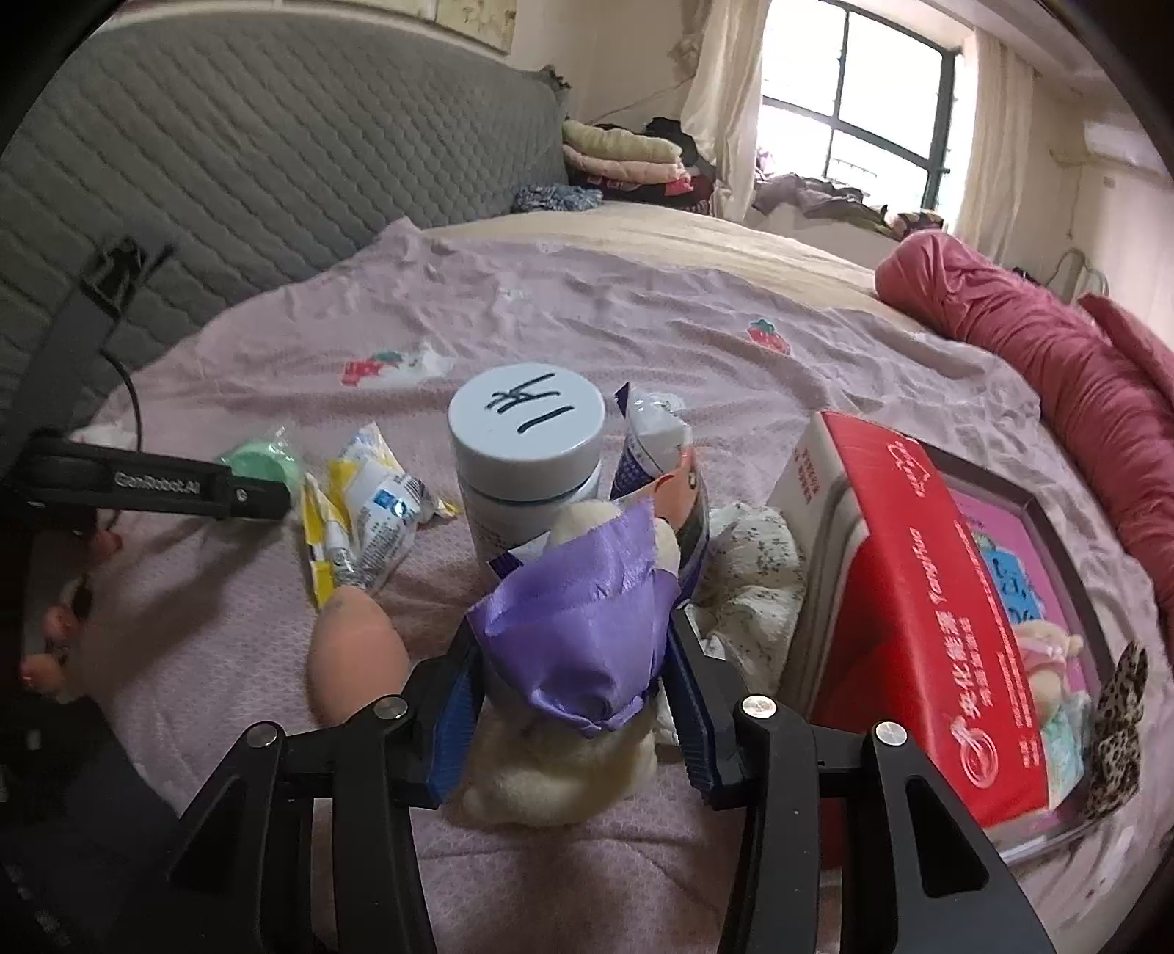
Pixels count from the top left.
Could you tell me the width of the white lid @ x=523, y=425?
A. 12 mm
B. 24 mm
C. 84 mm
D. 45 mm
D
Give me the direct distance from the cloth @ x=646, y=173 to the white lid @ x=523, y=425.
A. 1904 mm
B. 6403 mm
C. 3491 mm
A
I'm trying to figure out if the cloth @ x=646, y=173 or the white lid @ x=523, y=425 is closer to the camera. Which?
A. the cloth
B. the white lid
B
